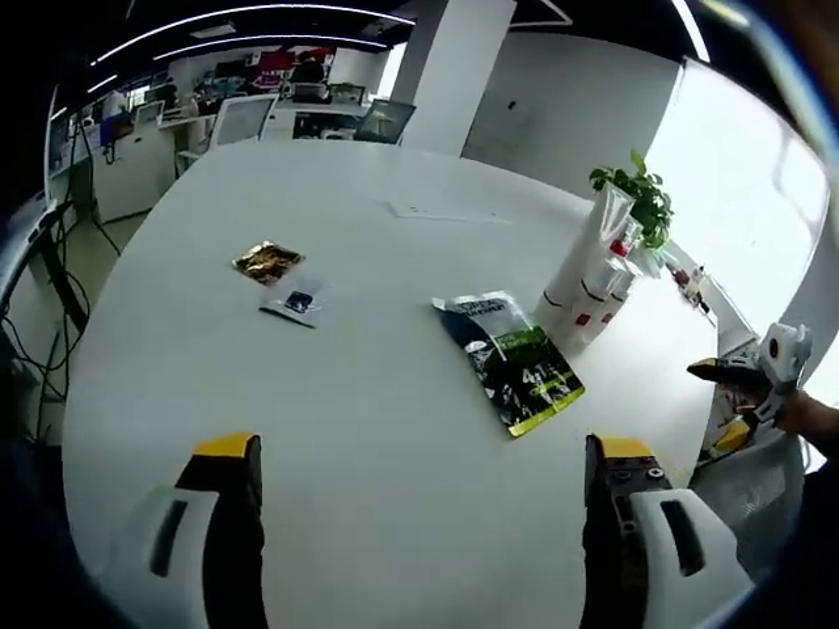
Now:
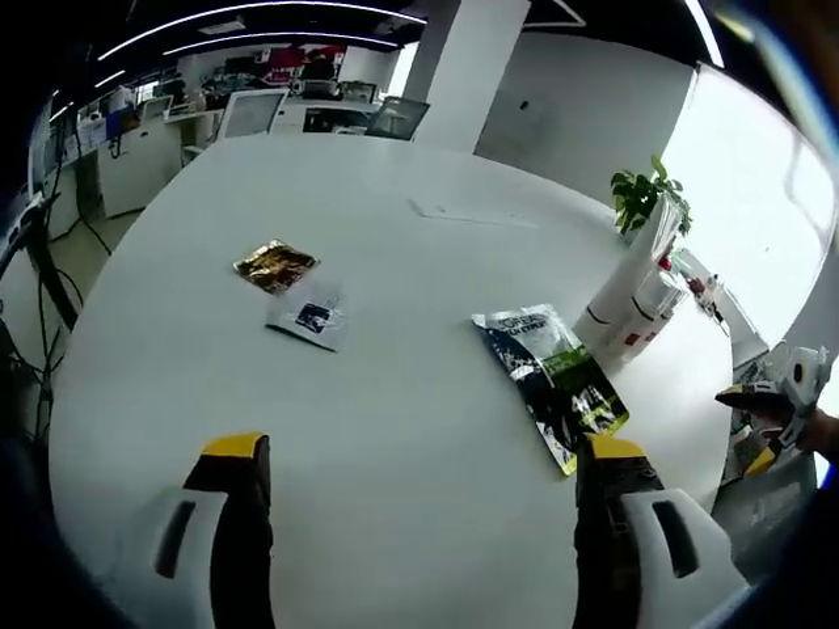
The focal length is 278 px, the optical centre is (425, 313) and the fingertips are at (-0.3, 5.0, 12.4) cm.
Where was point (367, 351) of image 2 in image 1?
[341, 328]
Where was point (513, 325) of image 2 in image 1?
[471, 308]
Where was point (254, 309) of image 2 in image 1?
[249, 298]
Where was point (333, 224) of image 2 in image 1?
[318, 226]
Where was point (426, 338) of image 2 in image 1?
[391, 319]
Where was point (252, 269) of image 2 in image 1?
[248, 265]
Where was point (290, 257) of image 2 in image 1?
[280, 254]
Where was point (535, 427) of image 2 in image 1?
[486, 394]
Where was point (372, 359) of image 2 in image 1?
[345, 335]
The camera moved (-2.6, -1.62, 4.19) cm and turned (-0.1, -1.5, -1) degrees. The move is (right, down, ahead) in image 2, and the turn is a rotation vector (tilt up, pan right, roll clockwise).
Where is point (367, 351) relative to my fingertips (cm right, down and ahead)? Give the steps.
Match in image 1: (341, 328)
Lens distortion: small
Without the rotation = (341, 328) rotated by (0.1, 1.5, 1) degrees = (349, 326)
Disparity in y = 326 - 351 = -25 px
Pixels from centre = 326 - 313 = 13 px
Depth = (focal length * move down - pixels from centre * move ahead) / disparity = (278 * (-1.62) - 13 * 4.19) / (-25) = (-450.36 - 54.47) / (-25) = -504.83 / (-25) = 20.2 cm
Right of the camera = (x - centre x) * depth / focal length = (367 - 425) * 20.2 / 278 = -4.2 cm
Down from the camera = (y - centre y) * depth / focal length = (351 - 313) * 20.2 / 278 = 2.8 cm
From the fingertips = (right, down, depth) - fingertips = (-4.2, 2.8, 20.2) - (-0.3, 5.0, 12.4) = (-3.9, -2.2, 7.8) cm
Would the fingertips close on that exact spot? no
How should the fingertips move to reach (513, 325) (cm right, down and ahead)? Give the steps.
Match in image 1: (471, 308)
Lens distortion: too large to triangulate
Depth by eye: about 25.6 cm
Right of the camera: about 8.4 cm
Down from the camera: about 1.1 cm
From the fingertips = (right, down, depth) - fingertips = (8.4, 1.1, 25.6) - (-0.3, 5.0, 12.4) = (8.7, -3.9, 13.2) cm
Would the fingertips close on that exact spot? no
